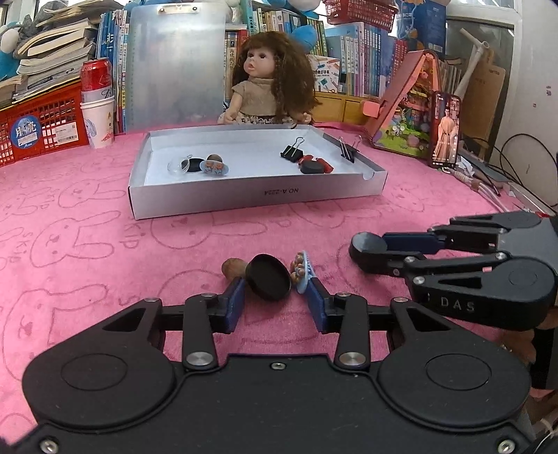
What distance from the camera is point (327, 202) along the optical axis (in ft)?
0.974

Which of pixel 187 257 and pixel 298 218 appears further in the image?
pixel 298 218

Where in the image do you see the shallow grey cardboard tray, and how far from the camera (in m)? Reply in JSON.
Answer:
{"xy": [258, 196], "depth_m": 0.263}

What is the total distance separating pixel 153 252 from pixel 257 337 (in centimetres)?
11.3

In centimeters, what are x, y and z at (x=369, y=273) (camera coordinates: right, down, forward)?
(7.5, 4.4, 20.3)

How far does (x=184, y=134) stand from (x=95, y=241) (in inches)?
10.62

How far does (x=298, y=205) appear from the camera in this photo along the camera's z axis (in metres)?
0.282

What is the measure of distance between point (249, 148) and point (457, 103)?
457 mm

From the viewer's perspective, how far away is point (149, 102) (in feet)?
1.595

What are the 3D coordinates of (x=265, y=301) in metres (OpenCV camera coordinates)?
(-0.008, 0.054, 0.166)

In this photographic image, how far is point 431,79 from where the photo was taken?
0.425m

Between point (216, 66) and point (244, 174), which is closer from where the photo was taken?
point (244, 174)

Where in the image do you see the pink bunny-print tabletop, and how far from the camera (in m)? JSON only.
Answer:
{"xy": [87, 244], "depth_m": 0.192}

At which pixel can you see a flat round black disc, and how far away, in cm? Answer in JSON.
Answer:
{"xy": [269, 282], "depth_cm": 16.5}

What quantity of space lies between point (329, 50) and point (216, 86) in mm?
341

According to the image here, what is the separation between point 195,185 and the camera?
0.764ft

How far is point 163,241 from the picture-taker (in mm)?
212

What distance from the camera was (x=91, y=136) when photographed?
408 millimetres

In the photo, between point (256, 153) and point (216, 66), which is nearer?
point (256, 153)

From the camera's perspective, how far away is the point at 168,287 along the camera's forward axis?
0.560 ft
